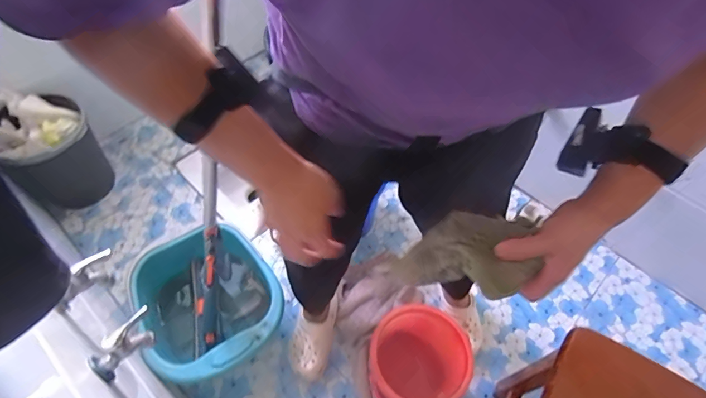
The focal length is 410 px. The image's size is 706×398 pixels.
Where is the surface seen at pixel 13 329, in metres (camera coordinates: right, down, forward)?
(-0.232, 0.089, 0.276)

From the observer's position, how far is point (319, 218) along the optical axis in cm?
44.5

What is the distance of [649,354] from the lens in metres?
1.098

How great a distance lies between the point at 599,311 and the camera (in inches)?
45.58

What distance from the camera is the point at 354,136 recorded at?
502 mm

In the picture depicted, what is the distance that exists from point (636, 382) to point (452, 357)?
0.407 meters

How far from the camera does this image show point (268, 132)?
1.301ft

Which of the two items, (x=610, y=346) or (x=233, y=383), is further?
(x=233, y=383)

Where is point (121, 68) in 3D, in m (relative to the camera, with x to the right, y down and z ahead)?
(-0.162, -0.091, 0.285)

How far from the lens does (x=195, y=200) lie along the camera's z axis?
52.01 inches

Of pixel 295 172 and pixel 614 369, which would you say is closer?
pixel 295 172

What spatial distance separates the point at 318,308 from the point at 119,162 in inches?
35.22

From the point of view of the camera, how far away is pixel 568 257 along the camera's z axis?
417 mm

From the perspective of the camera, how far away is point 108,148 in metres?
1.400

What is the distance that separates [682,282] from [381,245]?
0.915 m

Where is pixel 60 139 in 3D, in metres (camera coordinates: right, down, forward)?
(-0.772, -0.157, 1.070)

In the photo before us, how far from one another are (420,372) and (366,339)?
0.561ft

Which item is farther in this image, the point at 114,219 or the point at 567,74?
the point at 114,219

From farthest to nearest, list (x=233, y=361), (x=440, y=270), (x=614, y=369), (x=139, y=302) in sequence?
(x=139, y=302)
(x=233, y=361)
(x=614, y=369)
(x=440, y=270)

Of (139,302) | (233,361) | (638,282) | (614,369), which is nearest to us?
(614,369)

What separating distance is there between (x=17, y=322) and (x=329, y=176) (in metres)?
0.284

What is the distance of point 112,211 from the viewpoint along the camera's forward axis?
4.158 feet

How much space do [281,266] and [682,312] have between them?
46.18 inches
